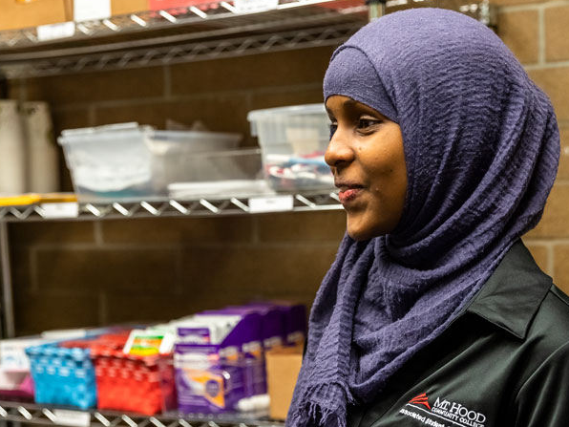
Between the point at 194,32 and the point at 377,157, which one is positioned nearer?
the point at 377,157

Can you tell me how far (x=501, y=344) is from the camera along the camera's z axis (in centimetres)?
127

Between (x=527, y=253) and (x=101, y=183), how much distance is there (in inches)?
48.7

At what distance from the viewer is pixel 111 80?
292 centimetres

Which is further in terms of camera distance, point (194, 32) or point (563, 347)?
point (194, 32)

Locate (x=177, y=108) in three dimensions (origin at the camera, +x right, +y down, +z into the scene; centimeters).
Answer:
(-31, -30, 281)

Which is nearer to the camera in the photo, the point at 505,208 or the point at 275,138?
the point at 505,208

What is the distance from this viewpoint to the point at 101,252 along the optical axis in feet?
9.72

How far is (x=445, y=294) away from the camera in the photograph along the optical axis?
1.34 meters

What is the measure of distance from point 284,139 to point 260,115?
0.08 m

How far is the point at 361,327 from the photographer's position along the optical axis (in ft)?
4.90

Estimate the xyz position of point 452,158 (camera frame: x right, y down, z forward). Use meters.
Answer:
(0.22, -0.07, 1.30)

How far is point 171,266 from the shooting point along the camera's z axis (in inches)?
112

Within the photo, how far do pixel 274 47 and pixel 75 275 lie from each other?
965 mm

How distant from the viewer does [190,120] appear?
279cm

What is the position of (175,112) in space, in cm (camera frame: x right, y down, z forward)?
(-31, -29, 282)

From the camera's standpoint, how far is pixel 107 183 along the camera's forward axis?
2.31m

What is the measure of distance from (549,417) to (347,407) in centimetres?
33

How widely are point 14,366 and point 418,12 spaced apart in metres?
1.60

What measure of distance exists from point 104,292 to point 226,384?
36.3 inches

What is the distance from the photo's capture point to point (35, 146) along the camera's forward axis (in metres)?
2.78

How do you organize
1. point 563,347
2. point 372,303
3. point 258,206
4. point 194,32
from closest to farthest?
1. point 563,347
2. point 372,303
3. point 258,206
4. point 194,32

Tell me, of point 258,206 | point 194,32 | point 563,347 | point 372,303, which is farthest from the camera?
point 194,32
